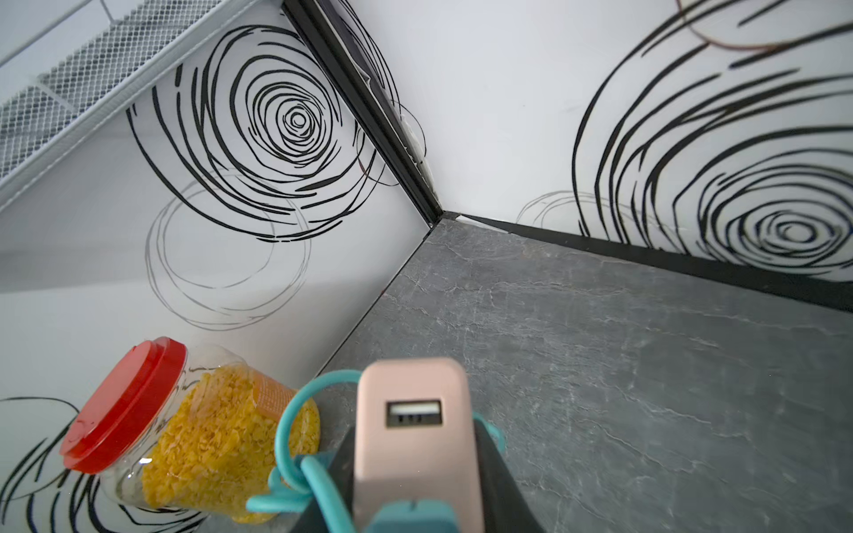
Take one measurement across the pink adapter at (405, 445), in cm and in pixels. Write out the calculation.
True size ≈ 2.7 cm
Edge pixels: (355, 445), (476, 445)
Size in pixels = 476 − 355 = 121 px
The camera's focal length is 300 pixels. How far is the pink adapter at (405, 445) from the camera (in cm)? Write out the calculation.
Depth = focal length × true size ÷ size in pixels = 300 × 2.7 ÷ 121 = 6.7 cm
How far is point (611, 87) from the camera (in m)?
0.246
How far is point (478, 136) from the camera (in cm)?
38.8
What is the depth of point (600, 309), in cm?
28.6
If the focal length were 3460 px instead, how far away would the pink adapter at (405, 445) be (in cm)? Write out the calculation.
Depth = focal length × true size ÷ size in pixels = 3460 × 2.7 ÷ 121 = 77.2 cm
